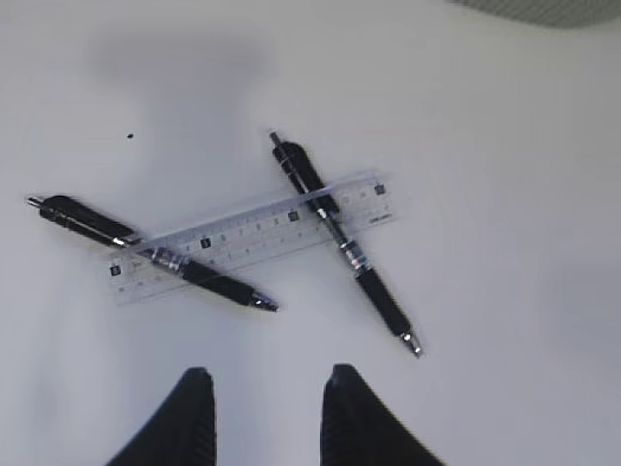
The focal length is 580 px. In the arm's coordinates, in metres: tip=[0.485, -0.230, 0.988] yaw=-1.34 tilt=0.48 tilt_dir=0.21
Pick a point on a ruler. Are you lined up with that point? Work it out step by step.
Ruler: pixel (267, 231)
Where the gripper would land: (255, 326)
Error right in the image ≈ 0.007 m
Error up in the image ≈ 0.051 m
Image right, in the arm's axes = (cos(yaw), sin(yaw)) = (cos(-1.34), sin(-1.34)) = (0.229, -0.973)
Image up, in the arm's axes = (-sin(yaw), cos(yaw)) = (0.973, 0.229)
Move = error right × image right + error up × image up = 0.007 × (0.229, -0.973) + 0.051 × (0.973, 0.229) = (0.051, 0.005) m
Target = tip + move = (0.485, -0.230) + (0.051, 0.005) = (0.536, -0.225) m
Distance to move = √(0.051² + 0.005²) = 0.051 m
Lined up (within 0.02 m)? 0.051 ≥ 0.02, so no
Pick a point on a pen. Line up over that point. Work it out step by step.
Pen: pixel (62, 210)
Where the gripper would land: (255, 326)
Error right in the image ≈ -0.103 m
Error up in the image ≈ 0.062 m
Image right, in the arm's axes = (cos(yaw), sin(yaw)) = (cos(-1.34), sin(-1.34)) = (0.229, -0.973)
Image up, in the arm's axes = (-sin(yaw), cos(yaw)) = (0.973, 0.229)
Move = error right × image right + error up × image up = -0.103 × (0.229, -0.973) + 0.062 × (0.973, 0.229) = (0.037, 0.114) m
Target = tip + move = (0.485, -0.230) + (0.037, 0.114) = (0.522, -0.116) m
Distance to move = √(0.037² + 0.114²) = 0.120 m
Already lined up (within 0.02 m)? 0.120 ≥ 0.02, so no
